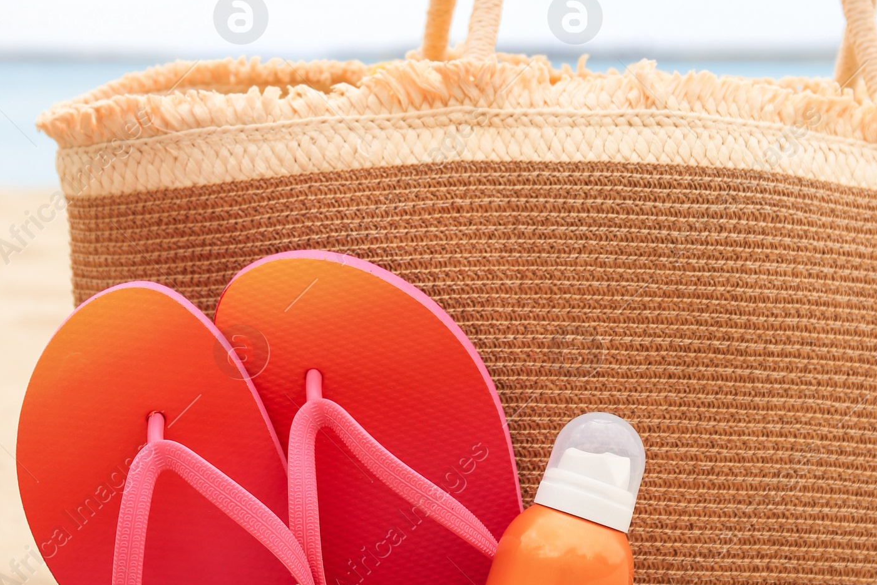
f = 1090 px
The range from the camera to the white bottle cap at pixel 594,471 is 38 centimetres.
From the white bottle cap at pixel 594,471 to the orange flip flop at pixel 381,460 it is 8 centimetres.
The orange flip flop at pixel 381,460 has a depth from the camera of 40 centimetres.
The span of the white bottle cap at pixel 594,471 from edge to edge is 4 centimetres.
